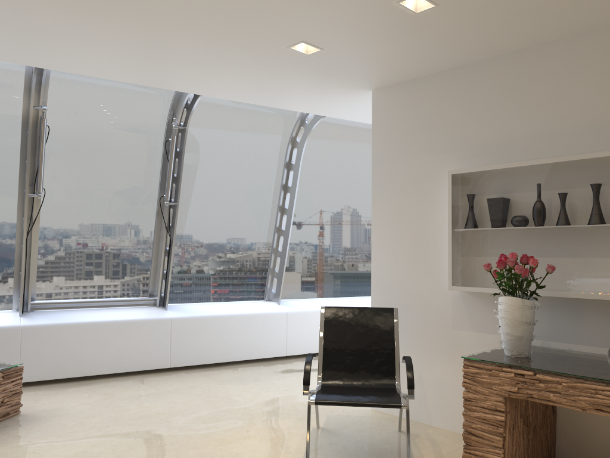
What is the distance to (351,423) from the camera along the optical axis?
4.34 m

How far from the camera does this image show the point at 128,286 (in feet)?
20.9

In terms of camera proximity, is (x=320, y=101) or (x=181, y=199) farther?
(x=181, y=199)

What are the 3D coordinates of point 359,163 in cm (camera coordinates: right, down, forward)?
(78, -93, 757)

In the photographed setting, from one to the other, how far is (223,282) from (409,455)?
4.09 meters

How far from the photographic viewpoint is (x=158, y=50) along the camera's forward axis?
398cm

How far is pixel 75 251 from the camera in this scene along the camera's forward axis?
5.96 meters

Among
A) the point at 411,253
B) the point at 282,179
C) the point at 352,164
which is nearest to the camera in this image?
the point at 411,253

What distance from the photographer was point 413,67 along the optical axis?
4.28m

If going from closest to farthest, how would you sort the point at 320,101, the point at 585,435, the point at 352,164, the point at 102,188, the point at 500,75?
the point at 585,435 < the point at 500,75 < the point at 320,101 < the point at 102,188 < the point at 352,164

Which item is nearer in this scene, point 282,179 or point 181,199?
point 181,199

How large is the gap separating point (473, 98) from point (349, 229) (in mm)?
3837

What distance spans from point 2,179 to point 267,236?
317 centimetres

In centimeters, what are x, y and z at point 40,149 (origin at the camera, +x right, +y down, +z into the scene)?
(-264, -79, 527)

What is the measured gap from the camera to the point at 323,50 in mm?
3959

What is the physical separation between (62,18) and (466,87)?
297 cm

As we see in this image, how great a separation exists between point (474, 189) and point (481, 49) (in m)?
1.03

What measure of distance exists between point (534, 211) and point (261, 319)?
158 inches

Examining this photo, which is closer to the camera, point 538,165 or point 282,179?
point 538,165

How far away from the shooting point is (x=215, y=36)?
371cm

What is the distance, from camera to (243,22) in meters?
3.50

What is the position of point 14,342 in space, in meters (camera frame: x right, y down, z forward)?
(-2.93, 1.15, 5.33)

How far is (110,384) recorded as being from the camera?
5.52 m
